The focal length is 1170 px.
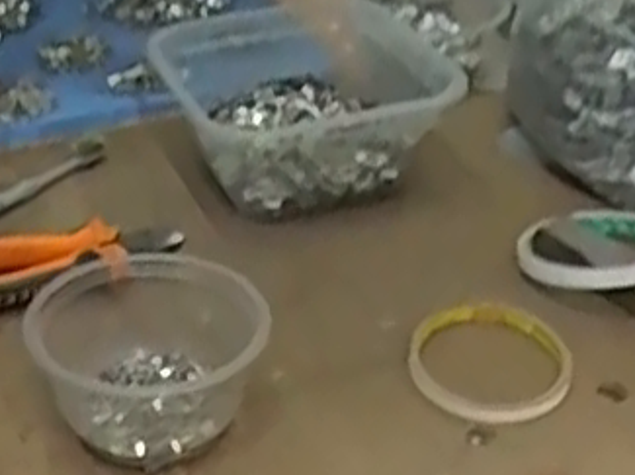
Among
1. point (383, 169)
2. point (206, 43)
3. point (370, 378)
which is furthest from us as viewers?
point (206, 43)

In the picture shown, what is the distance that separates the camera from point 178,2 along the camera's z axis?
37.91 inches

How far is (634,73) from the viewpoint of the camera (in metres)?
0.728

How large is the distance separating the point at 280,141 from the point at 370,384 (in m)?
0.184

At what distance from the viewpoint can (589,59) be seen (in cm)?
73.8

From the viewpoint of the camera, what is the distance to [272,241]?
0.738m

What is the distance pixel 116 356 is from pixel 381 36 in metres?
0.335

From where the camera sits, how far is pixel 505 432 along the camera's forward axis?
0.587 meters

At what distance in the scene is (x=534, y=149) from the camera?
0.795 m

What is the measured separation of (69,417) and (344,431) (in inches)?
5.31

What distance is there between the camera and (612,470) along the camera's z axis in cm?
56.4

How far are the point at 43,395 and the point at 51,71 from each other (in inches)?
14.64

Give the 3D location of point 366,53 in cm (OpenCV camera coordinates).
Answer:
(3.3, -13.0, 84.3)

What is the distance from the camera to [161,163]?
2.587 ft

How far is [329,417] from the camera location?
0.583 meters

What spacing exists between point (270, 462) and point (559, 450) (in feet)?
0.458

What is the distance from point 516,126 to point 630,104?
0.109 metres

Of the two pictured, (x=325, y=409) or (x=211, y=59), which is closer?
(x=325, y=409)

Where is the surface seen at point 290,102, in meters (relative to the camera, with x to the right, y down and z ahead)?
(-0.019, -0.091, 0.794)

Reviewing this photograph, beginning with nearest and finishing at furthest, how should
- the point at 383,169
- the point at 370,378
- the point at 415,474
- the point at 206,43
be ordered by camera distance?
the point at 415,474, the point at 370,378, the point at 383,169, the point at 206,43

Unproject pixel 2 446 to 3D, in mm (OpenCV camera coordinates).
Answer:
(-155, 104, 561)

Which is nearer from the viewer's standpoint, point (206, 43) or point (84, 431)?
point (84, 431)

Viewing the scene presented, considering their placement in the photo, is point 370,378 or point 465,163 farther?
point 465,163
